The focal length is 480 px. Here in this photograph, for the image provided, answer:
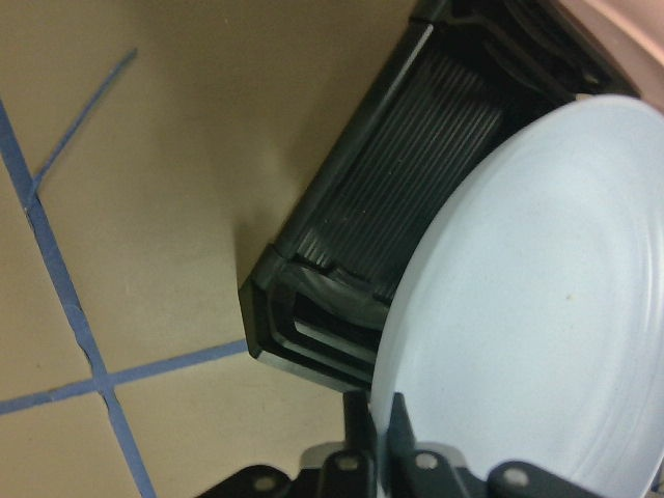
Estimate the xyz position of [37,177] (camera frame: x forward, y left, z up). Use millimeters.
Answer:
(269, 166, 41)

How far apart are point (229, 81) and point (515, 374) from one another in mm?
217

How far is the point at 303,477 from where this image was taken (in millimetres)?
115

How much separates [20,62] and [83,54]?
0.031 m

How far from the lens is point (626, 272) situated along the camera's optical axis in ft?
0.720

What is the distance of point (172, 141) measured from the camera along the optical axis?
0.925 feet

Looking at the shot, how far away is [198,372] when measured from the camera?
338 mm

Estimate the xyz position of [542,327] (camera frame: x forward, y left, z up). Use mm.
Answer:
(209, -90, -33)

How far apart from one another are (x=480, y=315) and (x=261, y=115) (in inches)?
6.97

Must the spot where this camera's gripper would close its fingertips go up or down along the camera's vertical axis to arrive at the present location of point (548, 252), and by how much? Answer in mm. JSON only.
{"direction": "up", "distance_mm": 57}

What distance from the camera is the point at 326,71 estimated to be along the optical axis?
0.946 feet

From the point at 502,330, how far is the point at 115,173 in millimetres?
227

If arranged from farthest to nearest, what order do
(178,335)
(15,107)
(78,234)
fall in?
1. (178,335)
2. (78,234)
3. (15,107)

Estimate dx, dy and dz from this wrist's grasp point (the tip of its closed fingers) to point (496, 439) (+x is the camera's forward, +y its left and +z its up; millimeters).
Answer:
(45, -57, -23)

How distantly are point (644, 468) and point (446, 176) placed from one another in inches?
7.34

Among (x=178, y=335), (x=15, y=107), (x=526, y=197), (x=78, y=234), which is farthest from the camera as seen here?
(x=178, y=335)

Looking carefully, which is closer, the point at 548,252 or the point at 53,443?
the point at 548,252

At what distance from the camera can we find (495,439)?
0.205 meters

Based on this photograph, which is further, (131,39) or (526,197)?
(131,39)

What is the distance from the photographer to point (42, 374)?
30.9 centimetres

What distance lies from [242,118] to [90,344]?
174 millimetres

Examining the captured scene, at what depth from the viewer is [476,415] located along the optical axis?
0.198 m

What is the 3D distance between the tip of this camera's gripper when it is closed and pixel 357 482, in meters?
0.055

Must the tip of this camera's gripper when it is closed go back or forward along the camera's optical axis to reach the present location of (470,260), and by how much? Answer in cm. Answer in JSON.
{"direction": "forward", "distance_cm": 2.2}

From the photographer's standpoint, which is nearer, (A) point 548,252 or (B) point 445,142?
(A) point 548,252

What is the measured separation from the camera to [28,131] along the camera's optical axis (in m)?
0.261

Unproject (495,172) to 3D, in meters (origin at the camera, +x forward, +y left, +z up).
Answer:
(0.168, -0.056, 0.027)
